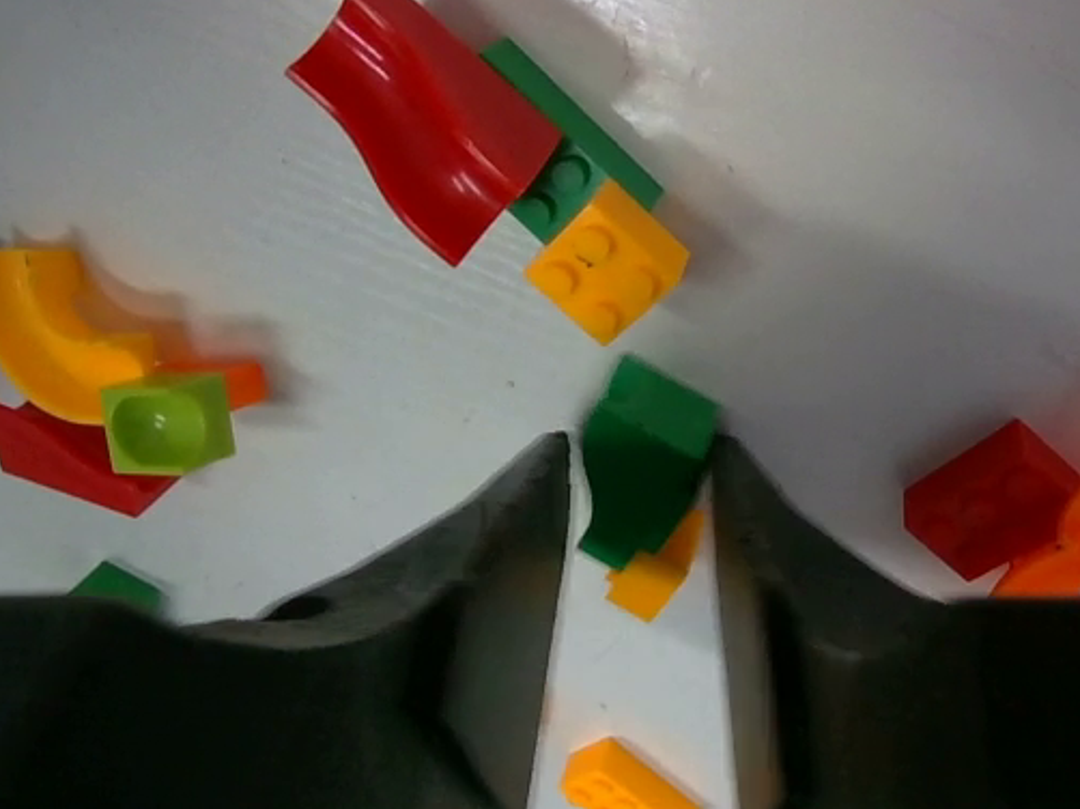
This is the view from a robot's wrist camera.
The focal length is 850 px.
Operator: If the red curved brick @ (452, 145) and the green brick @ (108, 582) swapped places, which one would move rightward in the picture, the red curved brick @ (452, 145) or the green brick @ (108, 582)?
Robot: The green brick.
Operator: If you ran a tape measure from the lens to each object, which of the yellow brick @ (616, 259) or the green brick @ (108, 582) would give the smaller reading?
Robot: The yellow brick.
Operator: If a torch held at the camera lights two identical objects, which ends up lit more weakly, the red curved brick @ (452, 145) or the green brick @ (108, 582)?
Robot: The green brick.
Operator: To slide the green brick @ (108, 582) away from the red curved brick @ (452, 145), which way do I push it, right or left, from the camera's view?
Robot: Left.
